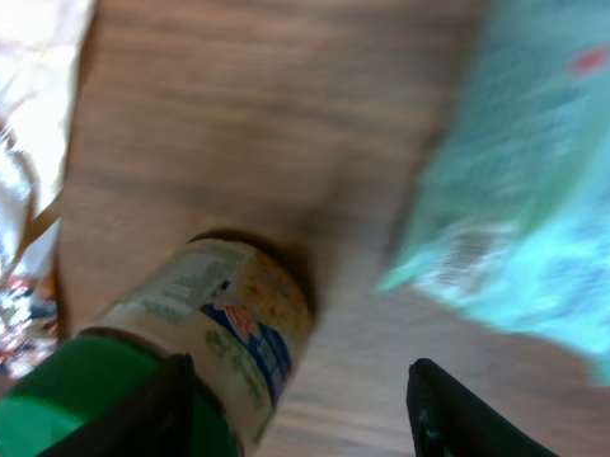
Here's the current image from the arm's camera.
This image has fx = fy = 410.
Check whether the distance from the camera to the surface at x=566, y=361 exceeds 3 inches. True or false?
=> True.
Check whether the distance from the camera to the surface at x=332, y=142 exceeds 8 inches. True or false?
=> False.
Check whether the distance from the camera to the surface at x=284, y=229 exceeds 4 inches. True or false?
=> True.
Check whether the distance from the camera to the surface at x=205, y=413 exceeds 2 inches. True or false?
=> True.
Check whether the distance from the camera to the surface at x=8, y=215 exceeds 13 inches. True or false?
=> False.
